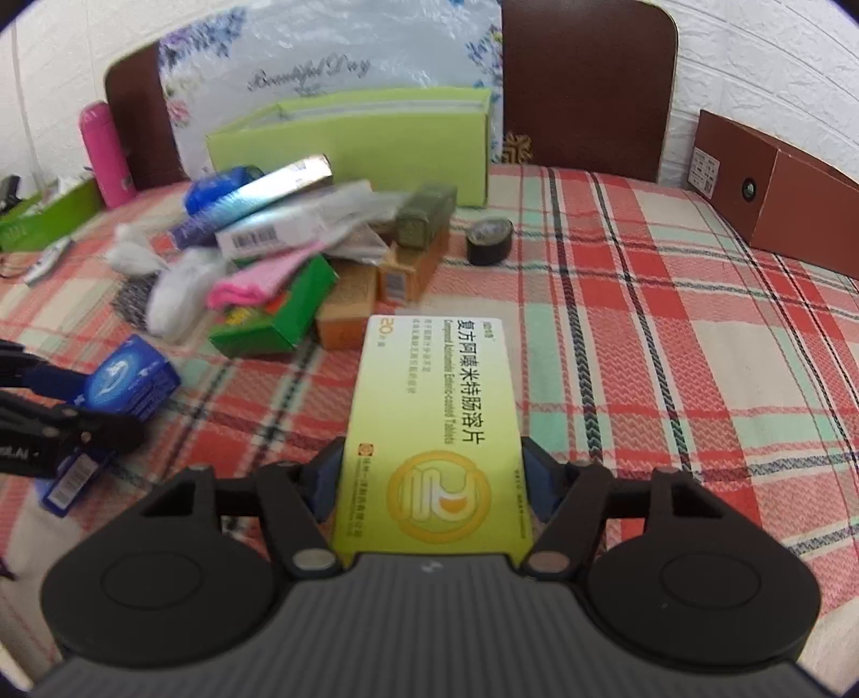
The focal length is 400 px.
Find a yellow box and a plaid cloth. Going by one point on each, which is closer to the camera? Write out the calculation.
Yellow box: at (434, 475), depth ≈ 12.3 cm
Plaid cloth: at (660, 342), depth ≈ 22.5 cm
Comparison: 12.3 < 22.5
Closer to the camera: yellow box
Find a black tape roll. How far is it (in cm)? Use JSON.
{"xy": [487, 238], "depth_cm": 28.1}
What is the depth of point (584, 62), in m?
0.346
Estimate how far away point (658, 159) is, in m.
0.405
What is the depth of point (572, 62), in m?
0.350
